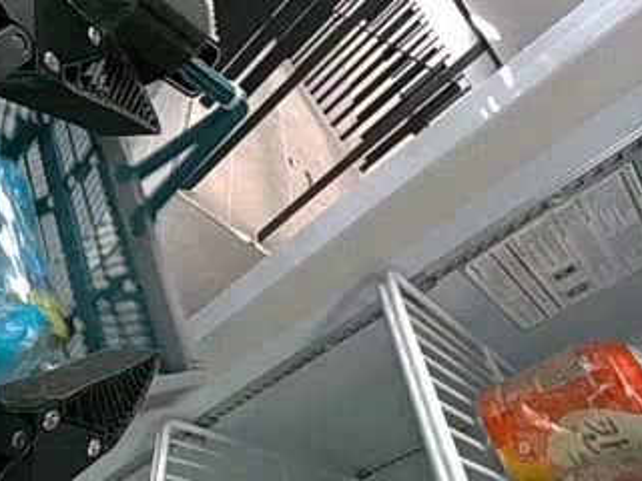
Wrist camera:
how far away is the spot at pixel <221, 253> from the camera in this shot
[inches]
~49.2 in
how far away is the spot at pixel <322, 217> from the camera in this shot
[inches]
~13.6 in
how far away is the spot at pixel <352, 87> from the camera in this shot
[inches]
~151.9 in
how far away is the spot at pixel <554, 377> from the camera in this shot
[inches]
~10.6 in
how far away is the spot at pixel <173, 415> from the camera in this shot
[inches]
~17.9 in
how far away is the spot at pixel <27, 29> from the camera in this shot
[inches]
~4.4 in
